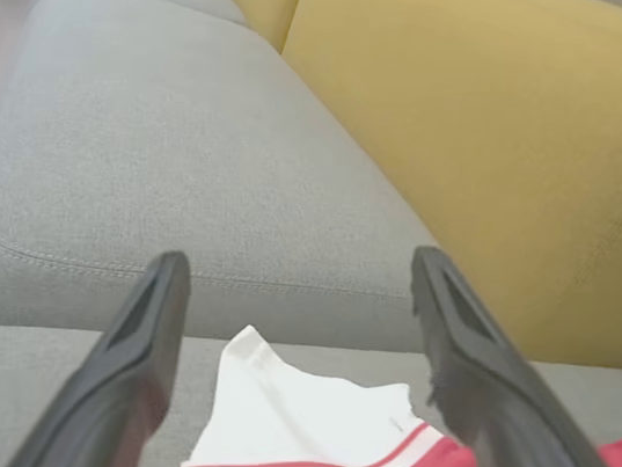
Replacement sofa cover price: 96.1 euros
<question>Tell me the distance from the camera to the spot at (297, 418). [centimetres]</question>
<answer>Roughly 34.4 cm.</answer>
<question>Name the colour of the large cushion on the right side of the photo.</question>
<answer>The cushion on the right is mustard yellow.</answer>
<question>Give the depth of the spot at (168, 192) relative to the camera. [centimetres]</question>
<answer>Roughly 55.6 cm.</answer>
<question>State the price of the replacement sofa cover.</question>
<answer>96.1 euros</answer>
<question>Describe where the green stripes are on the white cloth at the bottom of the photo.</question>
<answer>The stripes on the white cloth aren't green but red, and they run along its lower part.</answer>
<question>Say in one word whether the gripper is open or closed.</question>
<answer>Open</answer>
